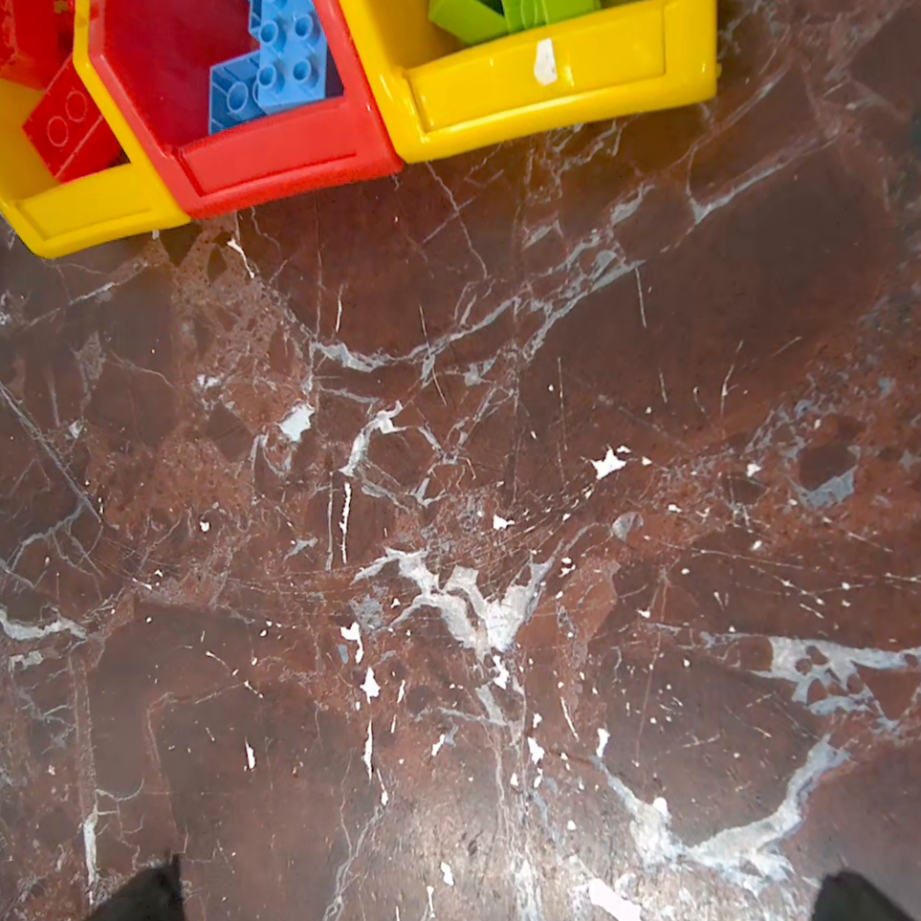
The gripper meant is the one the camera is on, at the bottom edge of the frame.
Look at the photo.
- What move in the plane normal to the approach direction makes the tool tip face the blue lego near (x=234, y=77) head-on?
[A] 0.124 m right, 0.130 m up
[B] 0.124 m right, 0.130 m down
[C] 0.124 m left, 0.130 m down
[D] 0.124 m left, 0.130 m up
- [D]
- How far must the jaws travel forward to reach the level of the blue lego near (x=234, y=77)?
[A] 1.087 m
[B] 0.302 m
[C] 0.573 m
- [B]
